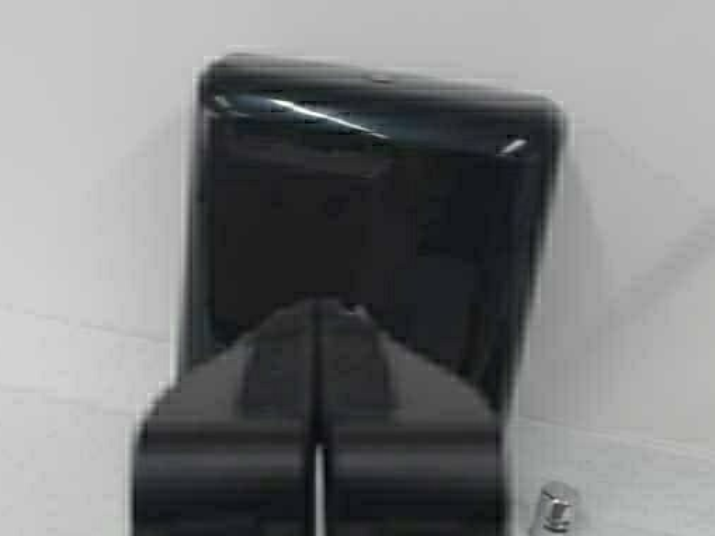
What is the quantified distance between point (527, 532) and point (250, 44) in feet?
1.78

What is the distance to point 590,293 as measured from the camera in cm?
89.1

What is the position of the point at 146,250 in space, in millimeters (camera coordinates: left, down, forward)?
(218, -18, 963)

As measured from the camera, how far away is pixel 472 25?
0.84 m

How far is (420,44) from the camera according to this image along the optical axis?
0.85 metres

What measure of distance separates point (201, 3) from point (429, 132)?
0.29 metres

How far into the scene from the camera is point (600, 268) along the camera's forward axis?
88.3 centimetres

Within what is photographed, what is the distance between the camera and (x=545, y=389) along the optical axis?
925mm

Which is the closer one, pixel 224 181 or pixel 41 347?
pixel 224 181

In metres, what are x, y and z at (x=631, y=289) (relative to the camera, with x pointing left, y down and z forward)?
(-0.257, 0.021, 0.884)

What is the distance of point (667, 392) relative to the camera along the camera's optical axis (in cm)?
90.5

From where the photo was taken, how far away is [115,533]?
2.692ft

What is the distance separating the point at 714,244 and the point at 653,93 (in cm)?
15.0

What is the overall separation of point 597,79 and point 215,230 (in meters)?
0.36

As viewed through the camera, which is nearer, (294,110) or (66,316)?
(294,110)

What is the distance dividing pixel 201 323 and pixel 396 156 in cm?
22.2

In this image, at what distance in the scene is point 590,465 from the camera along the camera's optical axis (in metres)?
0.93

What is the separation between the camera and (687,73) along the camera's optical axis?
0.82 m

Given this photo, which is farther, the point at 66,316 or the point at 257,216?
the point at 66,316

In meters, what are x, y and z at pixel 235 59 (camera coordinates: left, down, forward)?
(0.104, -0.178, 0.800)

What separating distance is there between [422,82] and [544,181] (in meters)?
0.15
